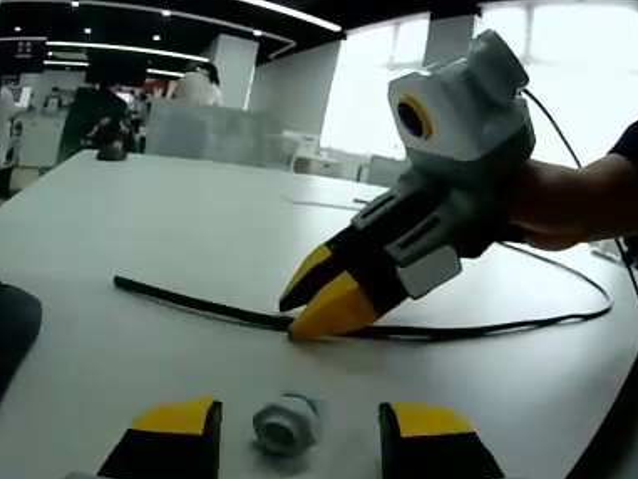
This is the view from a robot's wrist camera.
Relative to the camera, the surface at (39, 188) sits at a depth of 40.2 cm.
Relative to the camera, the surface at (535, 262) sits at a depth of 64.3 cm.
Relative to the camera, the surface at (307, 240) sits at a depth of 43.1 cm.
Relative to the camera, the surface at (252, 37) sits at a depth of 586.3 cm.
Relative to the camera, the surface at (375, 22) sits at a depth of 399.8 cm.
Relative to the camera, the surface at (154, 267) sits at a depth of 25.6 cm.
